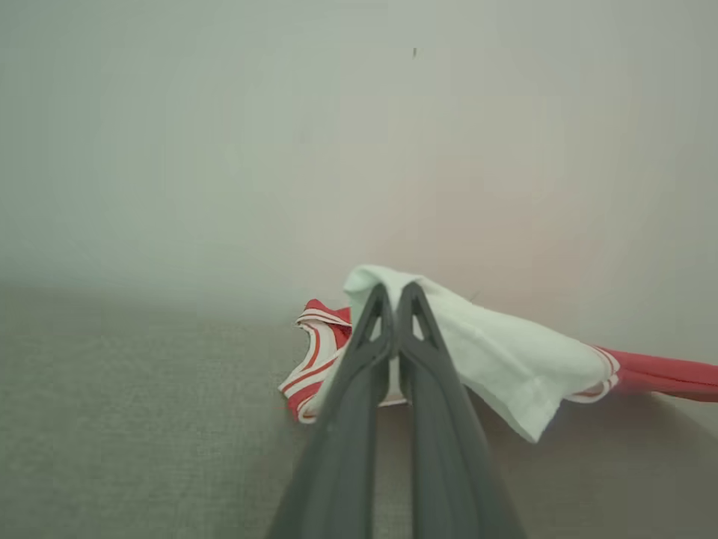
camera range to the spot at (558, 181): 430 mm
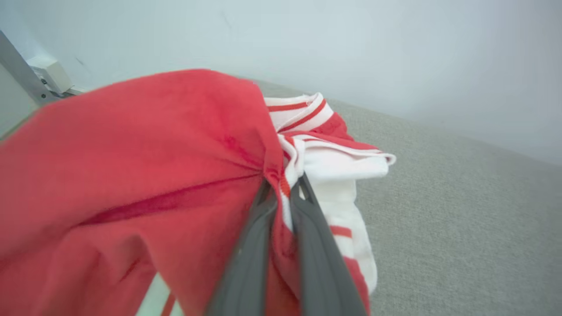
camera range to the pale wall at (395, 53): 347 mm
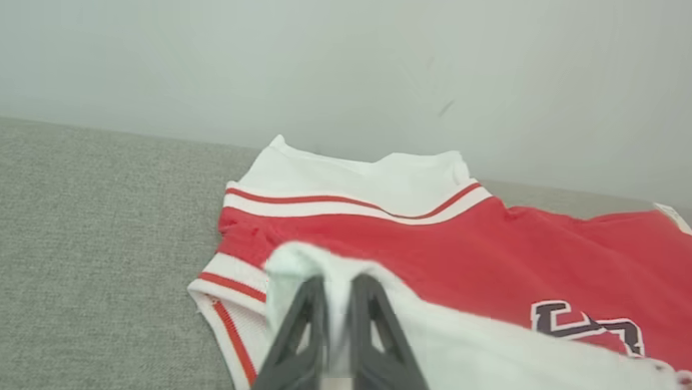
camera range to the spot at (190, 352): 172 mm
